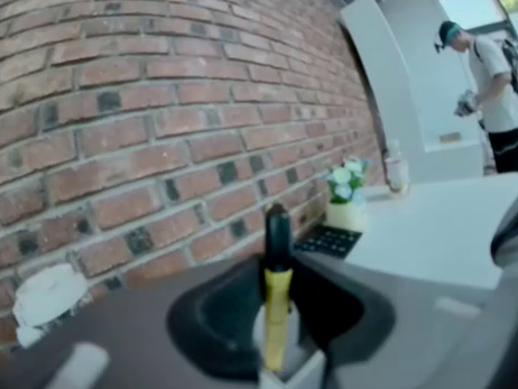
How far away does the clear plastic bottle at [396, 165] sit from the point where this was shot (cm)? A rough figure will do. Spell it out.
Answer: forty-five centimetres
